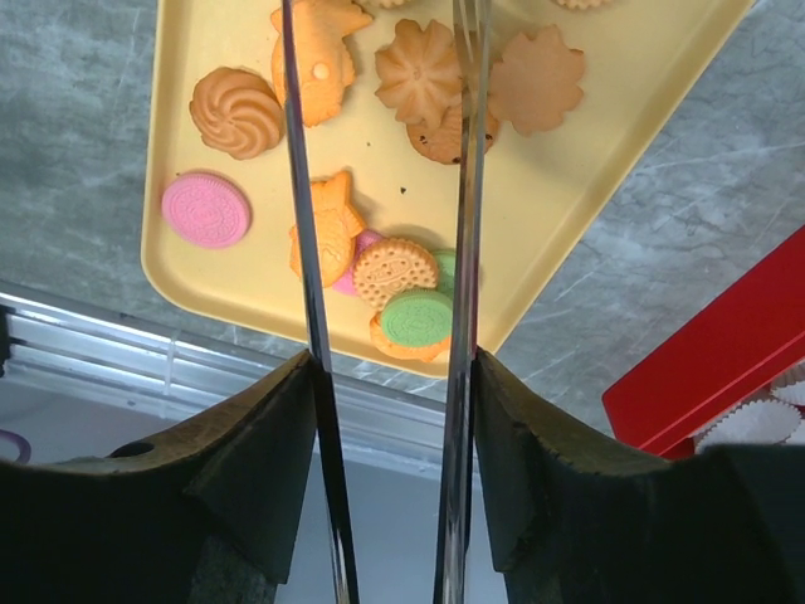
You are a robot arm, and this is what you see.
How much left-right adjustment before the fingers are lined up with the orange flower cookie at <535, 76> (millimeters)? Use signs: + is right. +57
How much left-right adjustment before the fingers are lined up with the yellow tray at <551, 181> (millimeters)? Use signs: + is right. +77
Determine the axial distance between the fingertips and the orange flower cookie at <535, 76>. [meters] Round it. 0.13
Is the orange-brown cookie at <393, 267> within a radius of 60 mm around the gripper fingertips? No.
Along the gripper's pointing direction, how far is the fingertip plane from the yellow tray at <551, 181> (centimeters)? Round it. 13
